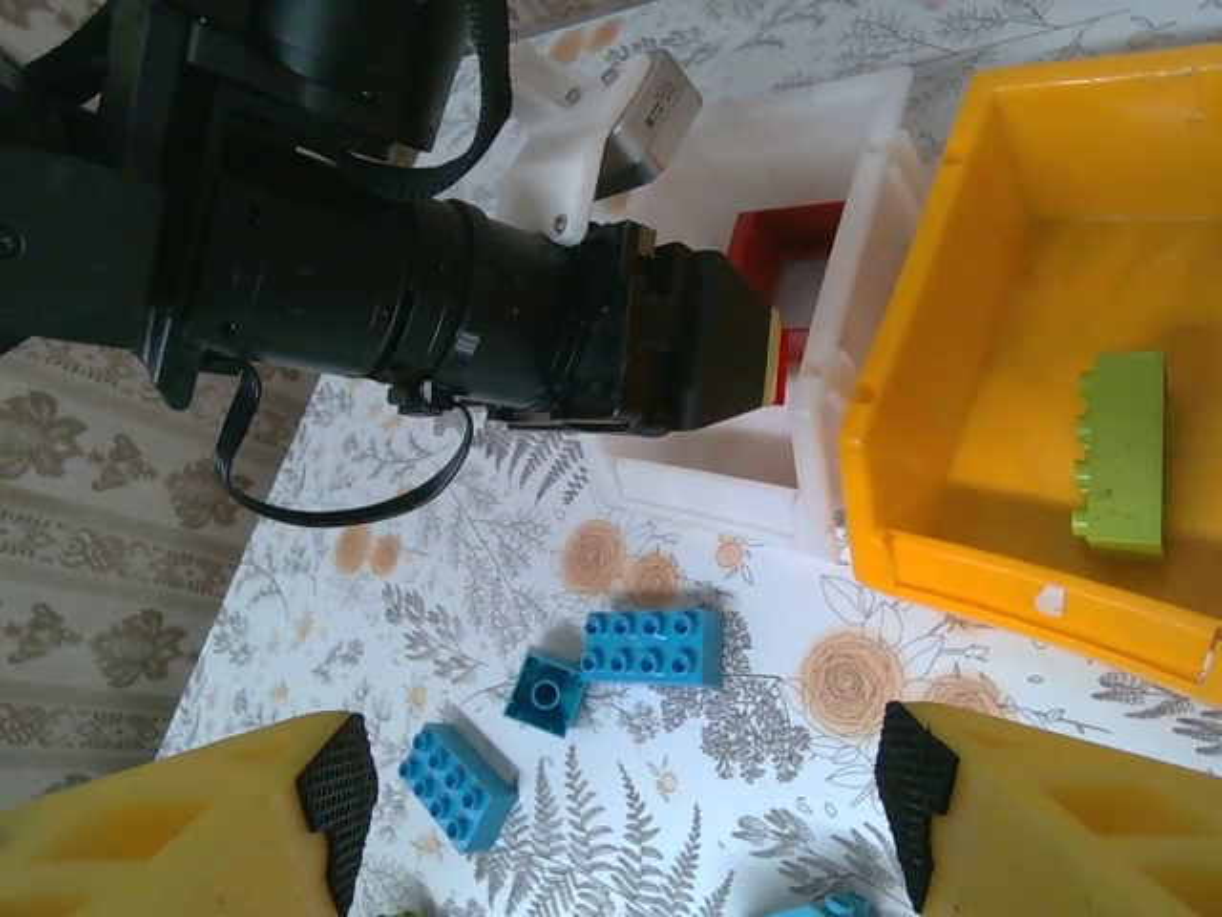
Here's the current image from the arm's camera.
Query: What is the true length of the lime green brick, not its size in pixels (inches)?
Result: It's about 2.6 inches long.
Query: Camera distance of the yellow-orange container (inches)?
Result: Its depth is about 10.3 inches.
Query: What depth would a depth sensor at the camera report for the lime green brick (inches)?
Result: It's about 9.1 inches away.
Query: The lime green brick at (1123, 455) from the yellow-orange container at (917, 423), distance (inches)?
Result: Estimated: 2.5 inches.
